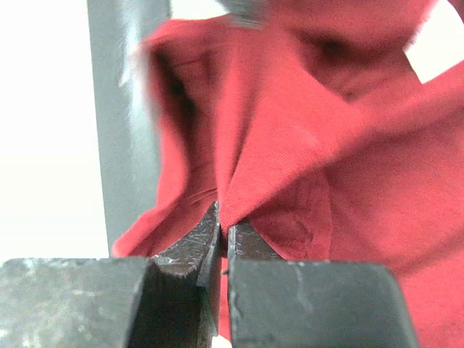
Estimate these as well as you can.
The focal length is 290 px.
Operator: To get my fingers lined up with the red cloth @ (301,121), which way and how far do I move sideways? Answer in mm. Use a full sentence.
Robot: The left/right gap between the gripper fingers and the red cloth @ (301,121) measures 32mm to the right.
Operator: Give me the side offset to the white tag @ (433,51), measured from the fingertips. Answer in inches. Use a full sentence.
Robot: With respect to the gripper tips, the lateral displacement of the white tag @ (433,51) is 4in to the right.
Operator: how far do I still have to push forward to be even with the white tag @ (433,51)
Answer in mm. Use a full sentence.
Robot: For the fingertips to be even with the white tag @ (433,51), the arm must advance 63mm.
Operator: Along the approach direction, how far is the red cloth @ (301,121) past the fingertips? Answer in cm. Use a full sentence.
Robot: In the pointing direction, the distance still to close between the jaws and the red cloth @ (301,121) is 1cm.
